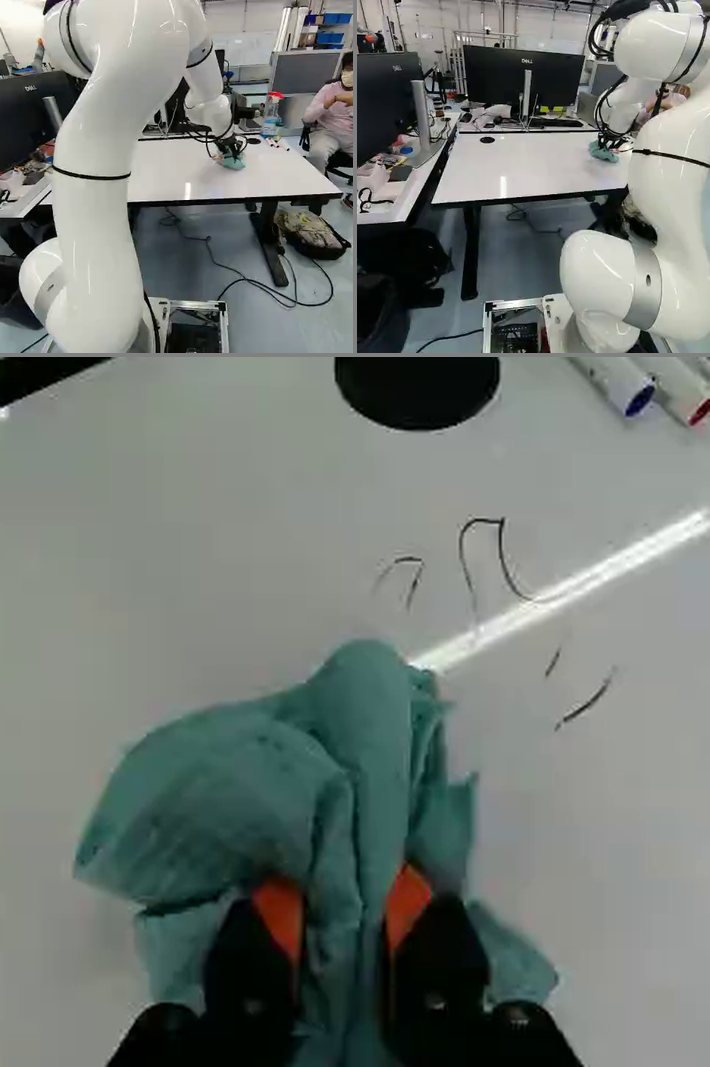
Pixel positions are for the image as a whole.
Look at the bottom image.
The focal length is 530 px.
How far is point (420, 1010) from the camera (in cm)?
10.7
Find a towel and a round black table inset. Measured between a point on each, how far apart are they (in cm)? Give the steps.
Towel: at (245, 783), depth ≈ 12.4 cm
Round black table inset: at (420, 371), depth ≈ 28.9 cm
Difference in the image plane ≈ 23.9 cm
Depth difference = 28.9 − 12.4 = 16.5 cm
Distance = √(difference in the image plane² + depth difference²) = √(23.9² + 16.5²) = 29.0 cm
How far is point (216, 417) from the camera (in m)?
0.283
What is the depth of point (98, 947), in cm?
21.2
